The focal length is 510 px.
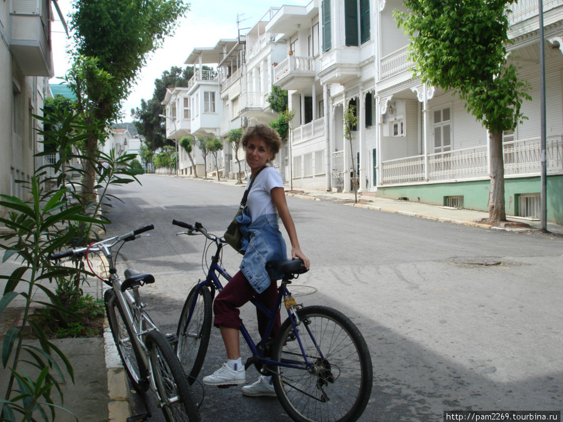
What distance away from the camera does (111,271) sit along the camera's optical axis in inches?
140

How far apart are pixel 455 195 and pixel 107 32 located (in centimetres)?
1298

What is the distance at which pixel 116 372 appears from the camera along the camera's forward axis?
403 cm

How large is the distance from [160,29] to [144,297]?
14273 millimetres

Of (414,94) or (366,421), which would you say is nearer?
(366,421)

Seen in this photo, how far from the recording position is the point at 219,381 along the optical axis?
345 centimetres

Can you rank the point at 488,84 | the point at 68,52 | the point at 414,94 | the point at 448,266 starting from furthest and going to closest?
the point at 414,94 → the point at 68,52 → the point at 488,84 → the point at 448,266

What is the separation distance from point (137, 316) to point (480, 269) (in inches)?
245

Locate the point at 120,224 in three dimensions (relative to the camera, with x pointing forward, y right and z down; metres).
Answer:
(13.92, -4.36, 0.37)

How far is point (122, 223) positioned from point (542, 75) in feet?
38.0

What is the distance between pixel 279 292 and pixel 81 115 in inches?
146

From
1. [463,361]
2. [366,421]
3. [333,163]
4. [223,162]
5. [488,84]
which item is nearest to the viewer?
[366,421]

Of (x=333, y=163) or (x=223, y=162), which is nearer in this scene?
(x=333, y=163)

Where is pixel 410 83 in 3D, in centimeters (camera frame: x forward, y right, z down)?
(2075, 522, -515)

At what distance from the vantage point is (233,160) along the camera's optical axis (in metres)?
46.8

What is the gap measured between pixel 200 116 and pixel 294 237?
1908 inches

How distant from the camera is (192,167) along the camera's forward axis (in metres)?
61.3

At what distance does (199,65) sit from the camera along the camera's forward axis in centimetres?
5150

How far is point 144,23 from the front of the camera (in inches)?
657

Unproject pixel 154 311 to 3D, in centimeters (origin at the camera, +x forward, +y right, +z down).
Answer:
(598, -147, 116)

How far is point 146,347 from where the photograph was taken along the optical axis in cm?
314

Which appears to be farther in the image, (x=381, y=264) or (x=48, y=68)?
(x=48, y=68)

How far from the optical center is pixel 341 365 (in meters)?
3.26
